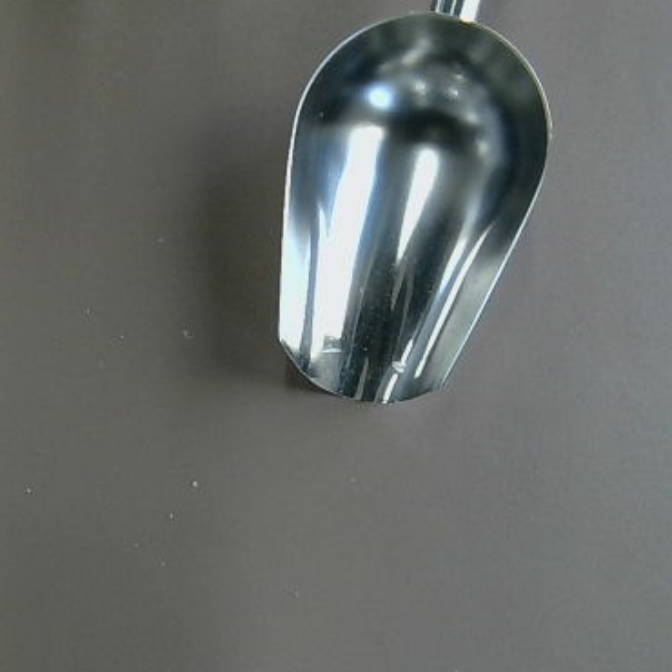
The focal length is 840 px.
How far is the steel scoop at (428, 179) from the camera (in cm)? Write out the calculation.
True span ≈ 9.4 cm
Edges: (289, 161), (535, 194)
Apparent span = √((535 − 289)² + (194 − 161)²) = 248 px
Depth = focal length × true span / apparent span = 840 × 9.4 / 248 = 31.8 cm
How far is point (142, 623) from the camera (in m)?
0.341
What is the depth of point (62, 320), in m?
0.356
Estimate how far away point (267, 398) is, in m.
0.347
